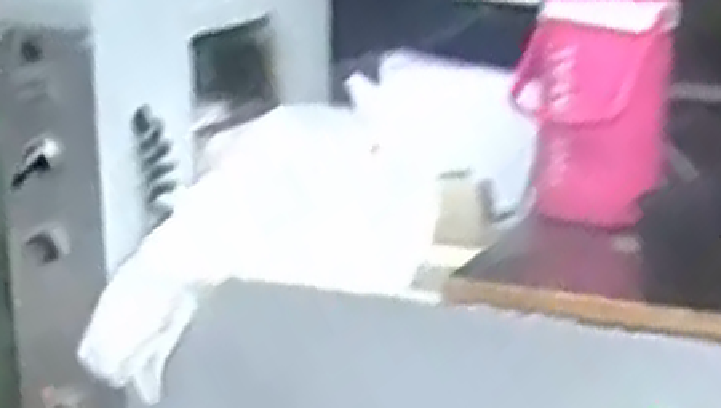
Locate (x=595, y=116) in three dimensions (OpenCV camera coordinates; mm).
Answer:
(205, -77, 1107)

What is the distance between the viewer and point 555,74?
1122 mm

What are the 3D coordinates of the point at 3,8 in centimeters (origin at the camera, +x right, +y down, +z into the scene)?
(-28.2, -15.4, 103.3)

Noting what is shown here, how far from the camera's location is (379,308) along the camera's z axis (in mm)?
1006

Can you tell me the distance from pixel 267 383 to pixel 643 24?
440 millimetres

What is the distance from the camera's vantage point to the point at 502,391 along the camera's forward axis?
100.2cm

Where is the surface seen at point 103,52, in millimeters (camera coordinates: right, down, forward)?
(-210, -124, 1060)

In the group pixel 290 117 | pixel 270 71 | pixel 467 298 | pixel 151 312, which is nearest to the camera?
pixel 467 298

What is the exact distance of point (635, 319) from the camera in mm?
928

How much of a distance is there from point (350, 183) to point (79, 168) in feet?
0.929

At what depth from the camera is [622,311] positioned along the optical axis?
0.927 m

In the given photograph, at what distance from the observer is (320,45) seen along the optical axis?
1.425 m

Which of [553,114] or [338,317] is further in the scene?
[553,114]

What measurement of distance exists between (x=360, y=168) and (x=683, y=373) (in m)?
0.446

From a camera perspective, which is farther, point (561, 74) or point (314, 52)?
point (314, 52)

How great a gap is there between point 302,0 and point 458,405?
49.0 cm

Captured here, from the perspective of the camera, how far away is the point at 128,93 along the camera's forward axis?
113.6 cm

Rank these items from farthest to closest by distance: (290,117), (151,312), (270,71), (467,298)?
1. (270,71)
2. (290,117)
3. (151,312)
4. (467,298)

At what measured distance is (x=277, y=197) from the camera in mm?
1230

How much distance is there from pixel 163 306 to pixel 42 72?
0.724 feet

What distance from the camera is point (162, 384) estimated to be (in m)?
1.111

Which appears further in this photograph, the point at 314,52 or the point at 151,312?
the point at 314,52

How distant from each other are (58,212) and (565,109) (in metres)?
0.452
